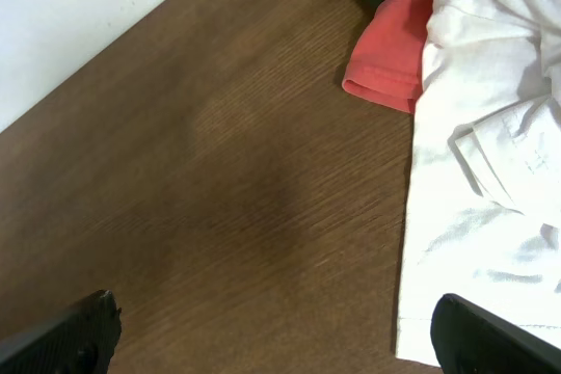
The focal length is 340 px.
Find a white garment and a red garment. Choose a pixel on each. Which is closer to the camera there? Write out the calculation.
White garment: pixel (508, 247), depth ≈ 17.0 cm
Red garment: pixel (383, 72), depth ≈ 20.3 cm
Compare the depths: 17.0 < 20.3
Closer to the camera: white garment
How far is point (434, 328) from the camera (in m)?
0.095
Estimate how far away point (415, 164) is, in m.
0.193
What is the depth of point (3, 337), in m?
0.279
